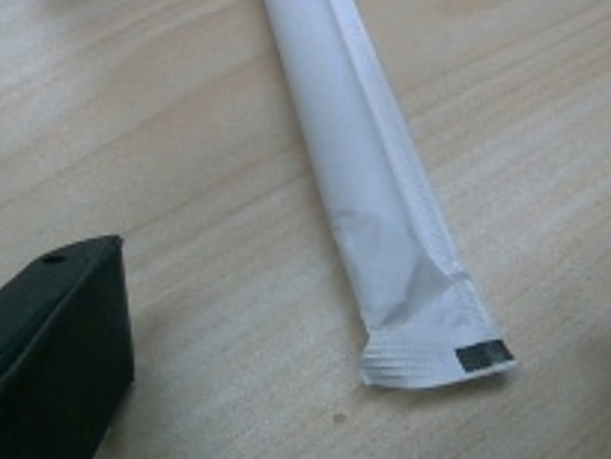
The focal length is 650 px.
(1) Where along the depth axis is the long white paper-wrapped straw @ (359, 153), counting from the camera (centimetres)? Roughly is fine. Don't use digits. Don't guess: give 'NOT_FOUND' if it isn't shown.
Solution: Eleven centimetres.
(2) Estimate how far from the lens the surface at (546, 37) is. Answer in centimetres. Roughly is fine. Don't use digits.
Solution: Thirteen centimetres.
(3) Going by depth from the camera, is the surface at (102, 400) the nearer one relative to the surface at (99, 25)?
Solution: Yes.
